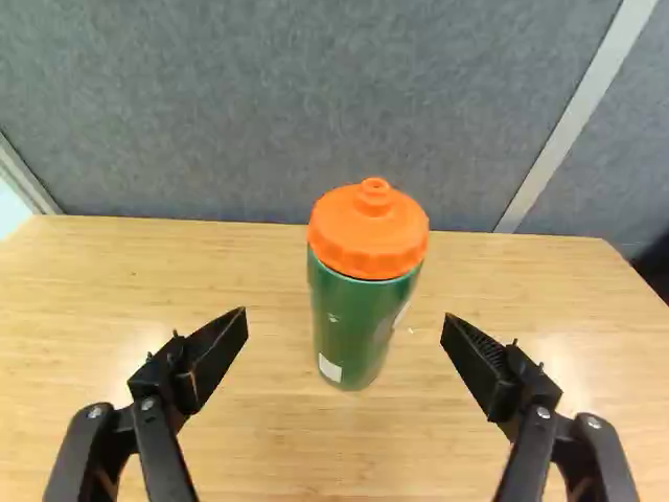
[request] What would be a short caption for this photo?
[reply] Sports bottle between gripper fingers
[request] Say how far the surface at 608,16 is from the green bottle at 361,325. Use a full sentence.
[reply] The distance separating the surface at 608,16 and the green bottle at 361,325 is roughly 43.3 cm.
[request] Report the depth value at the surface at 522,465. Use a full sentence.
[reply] The surface at 522,465 is at a depth of 8.4 cm.
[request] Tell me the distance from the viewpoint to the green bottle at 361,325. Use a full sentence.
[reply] Relative to the camera, the green bottle at 361,325 sits at a depth of 15.5 cm.
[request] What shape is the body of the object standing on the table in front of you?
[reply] It is roughly cylindrical.
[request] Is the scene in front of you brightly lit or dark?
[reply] It is brightly lit, with some glare on the wooden surface.
